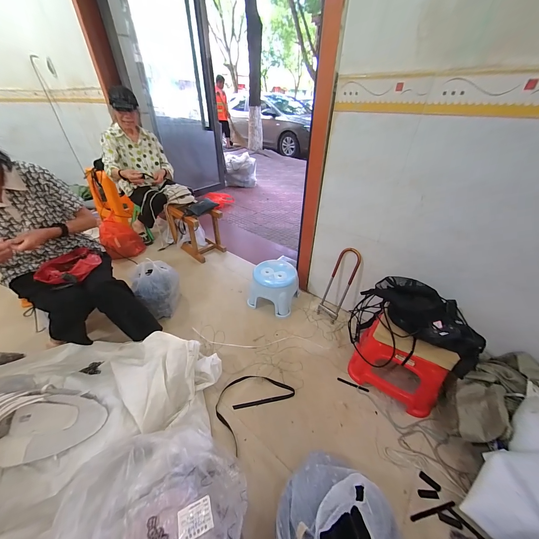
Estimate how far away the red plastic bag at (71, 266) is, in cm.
91.5
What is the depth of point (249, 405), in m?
0.878
